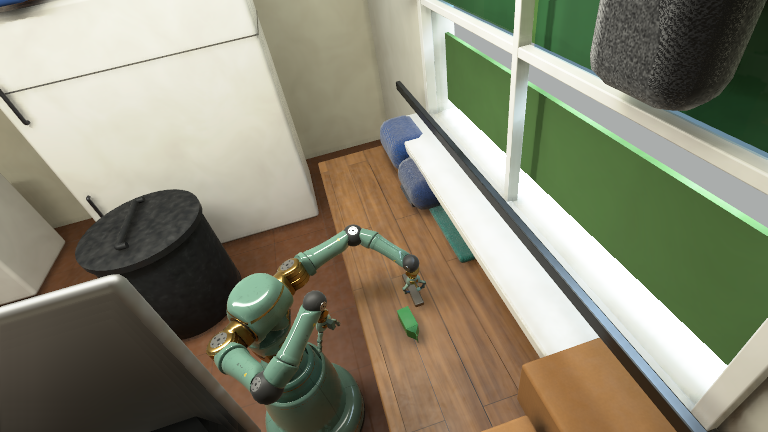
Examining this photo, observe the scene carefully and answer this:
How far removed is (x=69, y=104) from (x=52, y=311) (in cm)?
243.9

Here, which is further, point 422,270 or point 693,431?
point 422,270

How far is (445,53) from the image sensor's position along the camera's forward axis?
220.6cm

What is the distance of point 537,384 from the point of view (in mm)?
1070

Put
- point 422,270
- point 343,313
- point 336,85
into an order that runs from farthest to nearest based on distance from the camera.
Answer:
point 336,85
point 343,313
point 422,270

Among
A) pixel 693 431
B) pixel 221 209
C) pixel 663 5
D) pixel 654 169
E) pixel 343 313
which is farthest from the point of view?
pixel 221 209

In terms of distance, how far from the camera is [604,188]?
4.030 ft

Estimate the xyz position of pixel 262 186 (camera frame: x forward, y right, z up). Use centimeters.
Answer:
(294.5, -92.0, 22.3)

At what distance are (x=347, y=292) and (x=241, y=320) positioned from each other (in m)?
1.391

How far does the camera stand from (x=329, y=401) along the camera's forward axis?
1695 millimetres

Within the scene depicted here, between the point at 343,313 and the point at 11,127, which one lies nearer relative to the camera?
the point at 343,313

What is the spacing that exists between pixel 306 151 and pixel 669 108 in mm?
3525

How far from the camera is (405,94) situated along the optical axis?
7.299 ft

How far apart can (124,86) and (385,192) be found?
167.4 centimetres

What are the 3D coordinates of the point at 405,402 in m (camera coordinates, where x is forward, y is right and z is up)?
(1.305, 0.072, -0.626)

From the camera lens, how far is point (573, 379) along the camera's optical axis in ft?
3.495

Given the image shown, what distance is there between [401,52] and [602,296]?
6.867 ft

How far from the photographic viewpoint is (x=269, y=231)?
321.4 cm

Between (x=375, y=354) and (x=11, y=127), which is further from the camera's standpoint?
(x=11, y=127)

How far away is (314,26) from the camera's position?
3287mm

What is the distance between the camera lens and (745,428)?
34.02 inches

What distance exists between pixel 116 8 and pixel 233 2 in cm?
59.8

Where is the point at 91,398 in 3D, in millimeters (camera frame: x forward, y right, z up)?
(590, -444, -277)
